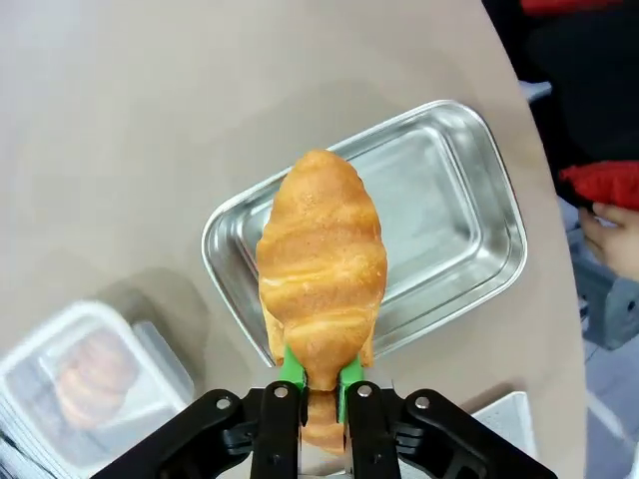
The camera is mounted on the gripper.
Which is nearest the camera out of the small steel tray and the golden croissant-shaped bread?
(A) the small steel tray
(B) the golden croissant-shaped bread
(B) the golden croissant-shaped bread

How broad is the golden croissant-shaped bread?
(A) 4.1 cm
(B) 2.0 cm
(A) 4.1 cm

How far off is the golden croissant-shaped bread at x=321, y=264 from the small steel tray at x=450, y=200?
(A) 8.5 cm
(B) 16.5 cm
(B) 16.5 cm

